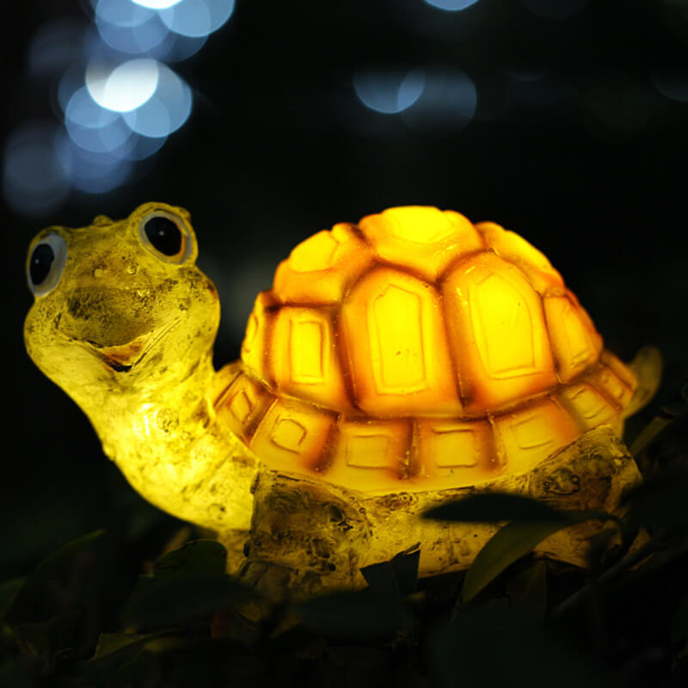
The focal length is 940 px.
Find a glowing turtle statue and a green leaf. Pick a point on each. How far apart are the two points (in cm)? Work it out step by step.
Glowing turtle statue: pixel (339, 388), depth ≈ 32.9 cm
Green leaf: pixel (506, 511), depth ≈ 25.5 cm
Offset across the image ≈ 5.4 cm
Depth offset = 32.9 - 25.5 = 7.4 cm
Distance = sqrt(offset across the image^2 + depth offset^2) = sqrt(5.4^2 + 7.4^2) = 9.2 cm
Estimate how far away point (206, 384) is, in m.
0.370
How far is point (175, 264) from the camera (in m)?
0.346
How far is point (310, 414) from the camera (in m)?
0.330
